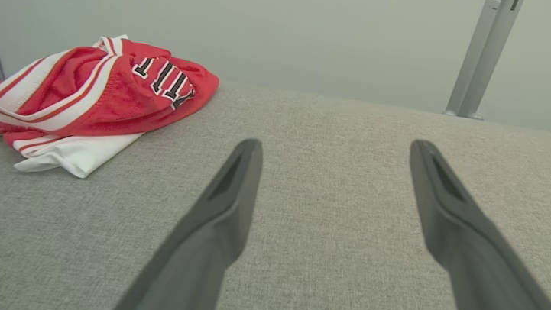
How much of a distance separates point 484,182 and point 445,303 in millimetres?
148

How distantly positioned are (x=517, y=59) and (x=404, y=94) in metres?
0.236

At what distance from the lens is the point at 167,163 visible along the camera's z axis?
316 millimetres

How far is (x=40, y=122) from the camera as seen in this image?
0.299 meters

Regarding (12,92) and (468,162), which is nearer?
(12,92)

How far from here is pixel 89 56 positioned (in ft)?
1.117

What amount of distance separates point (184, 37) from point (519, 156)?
62.2 centimetres

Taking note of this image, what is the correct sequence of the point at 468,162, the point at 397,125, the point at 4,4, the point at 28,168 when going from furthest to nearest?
the point at 4,4, the point at 397,125, the point at 468,162, the point at 28,168

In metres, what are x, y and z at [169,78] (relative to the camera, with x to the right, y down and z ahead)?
(-0.098, -0.072, 0.359)

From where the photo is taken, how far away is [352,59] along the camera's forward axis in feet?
2.385

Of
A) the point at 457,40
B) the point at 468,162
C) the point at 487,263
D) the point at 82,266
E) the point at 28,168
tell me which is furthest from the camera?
the point at 457,40

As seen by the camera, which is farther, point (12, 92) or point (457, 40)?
point (457, 40)

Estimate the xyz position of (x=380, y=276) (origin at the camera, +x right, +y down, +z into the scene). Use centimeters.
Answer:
(6.7, 7.8, 23.7)

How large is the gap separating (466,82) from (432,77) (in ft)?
0.246

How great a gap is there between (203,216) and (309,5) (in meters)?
0.672

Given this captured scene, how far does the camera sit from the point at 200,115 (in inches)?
15.06

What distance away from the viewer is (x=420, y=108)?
0.765m

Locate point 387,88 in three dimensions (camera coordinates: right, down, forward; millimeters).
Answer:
(230, -138, 751)

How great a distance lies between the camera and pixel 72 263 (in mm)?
236

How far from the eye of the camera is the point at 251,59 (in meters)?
0.756

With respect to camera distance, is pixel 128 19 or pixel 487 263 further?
pixel 128 19

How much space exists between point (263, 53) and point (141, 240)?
1.835ft

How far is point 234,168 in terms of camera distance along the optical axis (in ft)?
0.311
